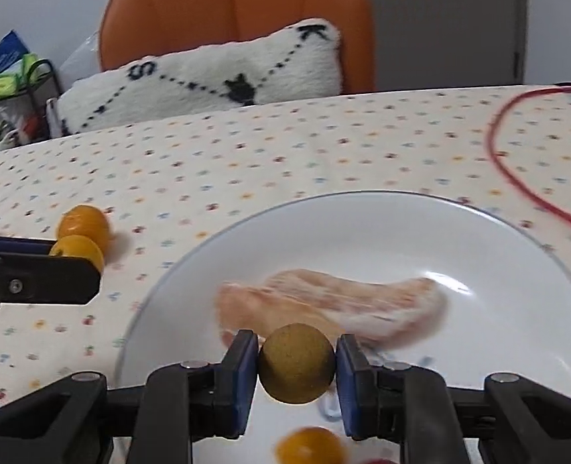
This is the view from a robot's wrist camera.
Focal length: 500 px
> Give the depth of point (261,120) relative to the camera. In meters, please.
0.47 meters.
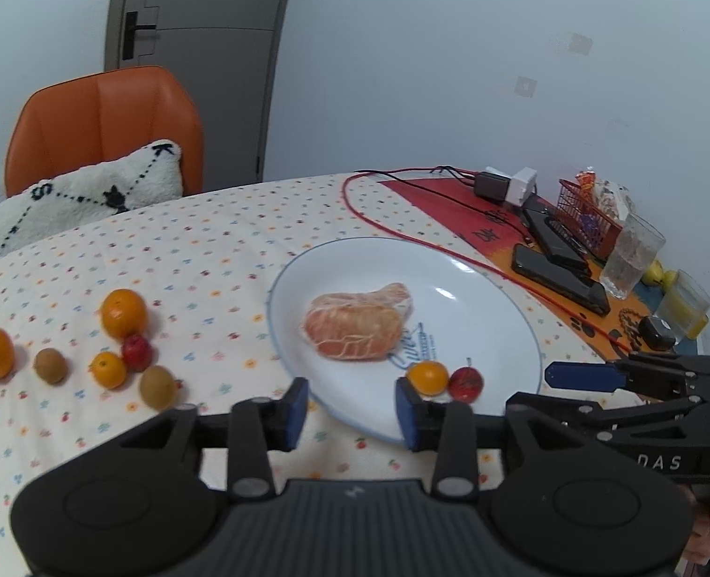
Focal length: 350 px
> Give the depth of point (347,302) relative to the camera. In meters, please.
0.27 meters.
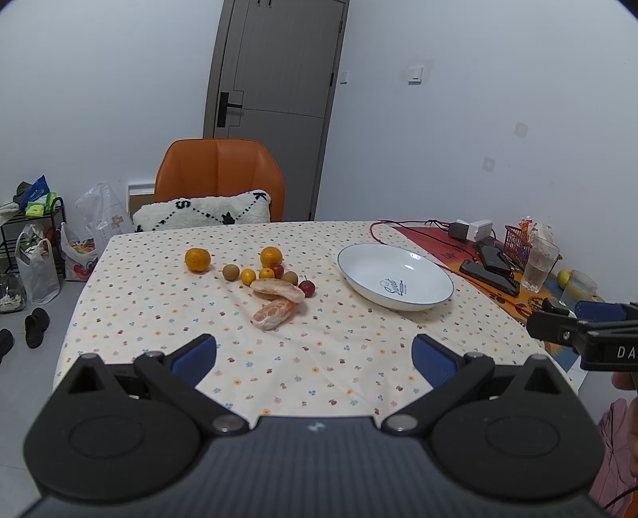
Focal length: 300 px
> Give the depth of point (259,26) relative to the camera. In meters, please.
1.46 meters.
